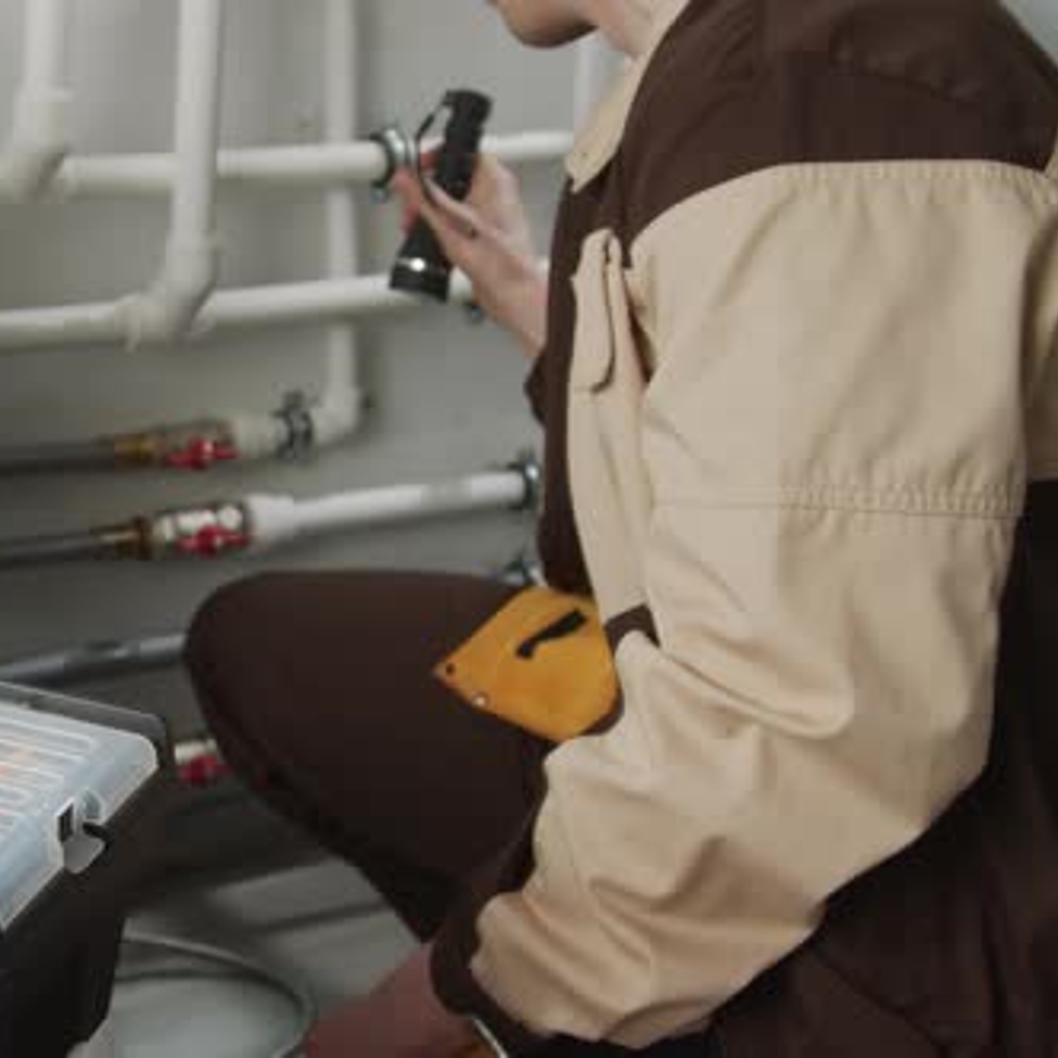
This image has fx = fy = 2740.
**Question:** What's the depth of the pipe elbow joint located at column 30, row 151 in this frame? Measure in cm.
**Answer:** About 218.6 centimeters.

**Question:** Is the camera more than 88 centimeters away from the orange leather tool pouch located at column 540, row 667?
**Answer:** Yep

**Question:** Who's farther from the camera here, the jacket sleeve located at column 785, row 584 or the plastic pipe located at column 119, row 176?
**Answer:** Farther: the plastic pipe

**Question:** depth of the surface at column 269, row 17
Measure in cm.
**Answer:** About 239.7 centimeters.

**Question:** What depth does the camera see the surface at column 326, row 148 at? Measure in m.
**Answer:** I'd say 2.376 meters.

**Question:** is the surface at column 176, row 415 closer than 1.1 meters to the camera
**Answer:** Nope

